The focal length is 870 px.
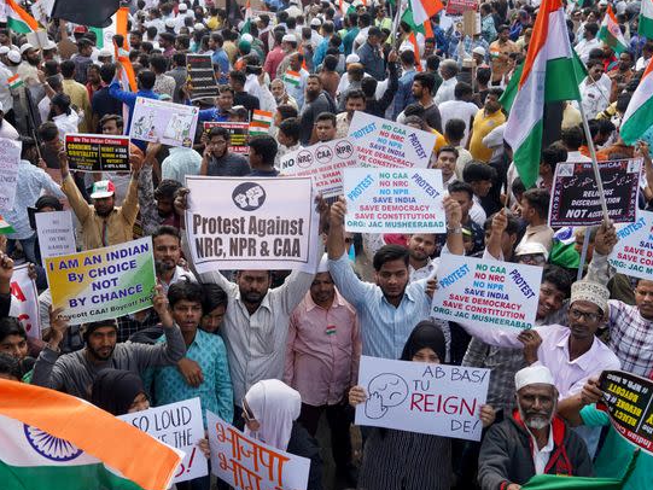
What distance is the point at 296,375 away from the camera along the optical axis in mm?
5619

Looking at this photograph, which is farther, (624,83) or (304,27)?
(304,27)

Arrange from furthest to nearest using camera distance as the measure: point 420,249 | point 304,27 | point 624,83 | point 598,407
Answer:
point 304,27 → point 624,83 → point 420,249 → point 598,407

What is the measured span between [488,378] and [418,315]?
3.11 ft

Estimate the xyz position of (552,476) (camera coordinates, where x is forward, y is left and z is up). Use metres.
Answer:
(4.01, -1.01, -1.03)

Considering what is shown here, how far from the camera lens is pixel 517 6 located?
23.2m

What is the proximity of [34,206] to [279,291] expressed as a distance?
3348mm

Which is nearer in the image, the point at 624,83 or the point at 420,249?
the point at 420,249

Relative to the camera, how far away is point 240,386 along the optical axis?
5.46 metres

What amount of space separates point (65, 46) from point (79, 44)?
7.63 feet

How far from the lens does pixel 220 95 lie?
10417 mm

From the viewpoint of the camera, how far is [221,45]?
14.6 metres

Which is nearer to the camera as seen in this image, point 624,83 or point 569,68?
point 569,68

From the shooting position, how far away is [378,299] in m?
5.56

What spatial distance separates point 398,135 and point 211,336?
2.49 metres

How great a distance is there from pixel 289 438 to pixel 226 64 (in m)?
10.4

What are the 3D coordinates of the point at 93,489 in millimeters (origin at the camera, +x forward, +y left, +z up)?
(3420, 918, -964)

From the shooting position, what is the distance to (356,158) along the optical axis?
21.6 ft

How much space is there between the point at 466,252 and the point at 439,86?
6208mm

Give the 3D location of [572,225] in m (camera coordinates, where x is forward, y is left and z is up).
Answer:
(6.00, -1.66, 0.14)

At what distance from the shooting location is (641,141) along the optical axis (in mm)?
7638

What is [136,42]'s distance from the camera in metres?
14.8

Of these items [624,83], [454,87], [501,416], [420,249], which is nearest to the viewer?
[501,416]
